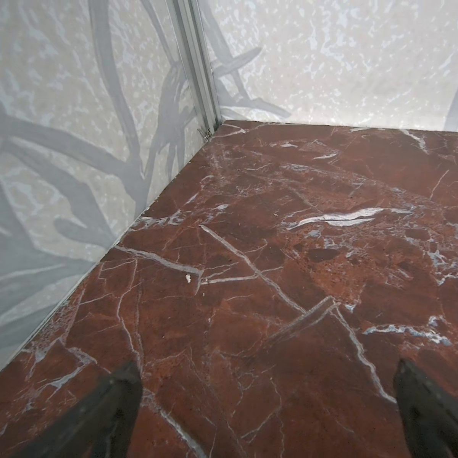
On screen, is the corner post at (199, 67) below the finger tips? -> no
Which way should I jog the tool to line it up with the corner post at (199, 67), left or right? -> left
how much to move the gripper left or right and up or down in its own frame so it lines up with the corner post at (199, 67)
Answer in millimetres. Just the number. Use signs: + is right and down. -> (-103, -119)
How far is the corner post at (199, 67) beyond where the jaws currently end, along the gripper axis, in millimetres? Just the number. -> 417
